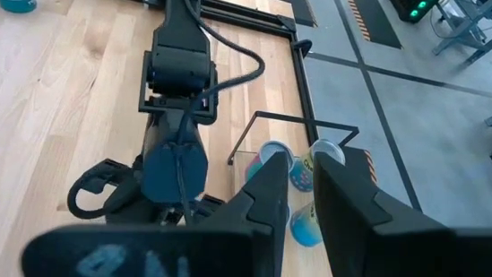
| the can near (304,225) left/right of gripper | right |
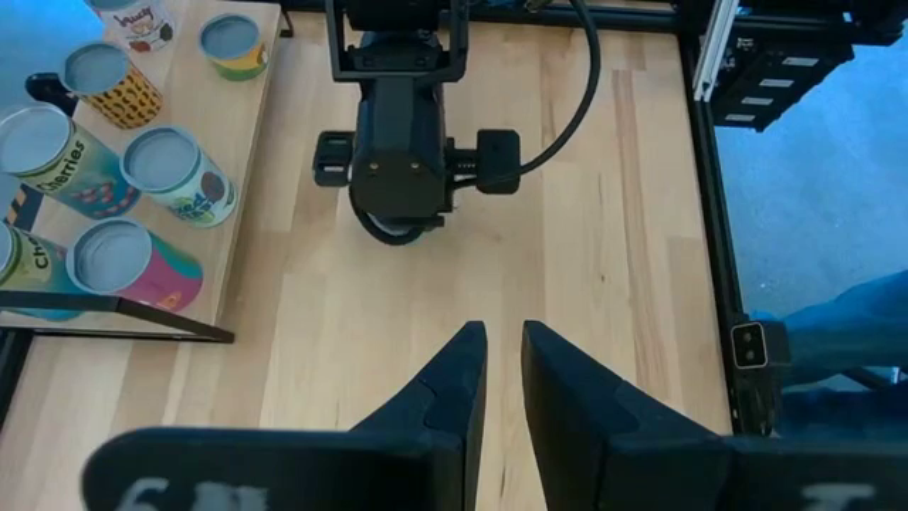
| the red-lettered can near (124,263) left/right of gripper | left |
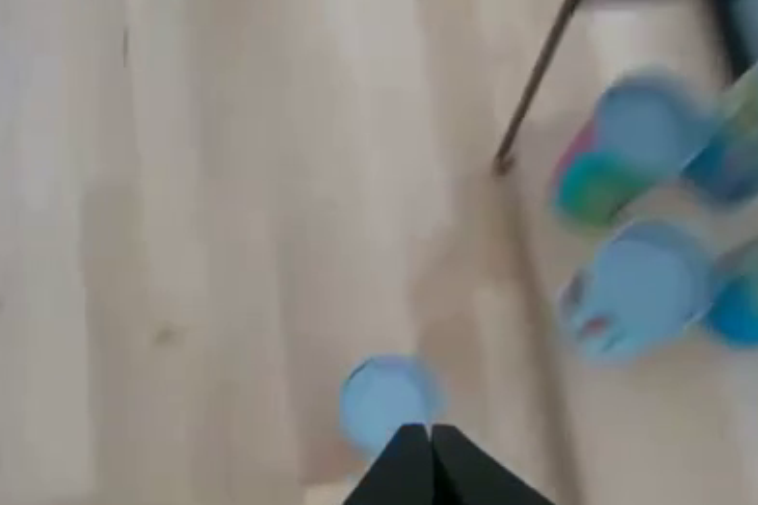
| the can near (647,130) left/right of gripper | right |
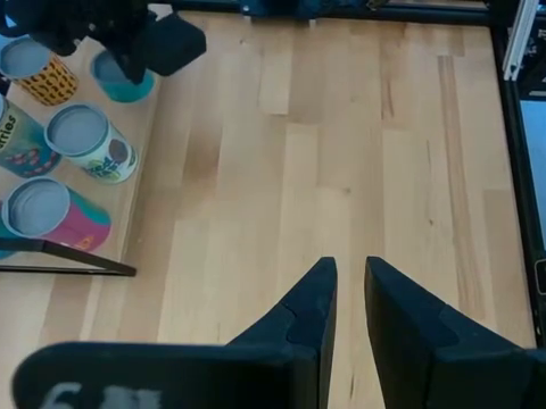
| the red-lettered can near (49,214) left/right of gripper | left |
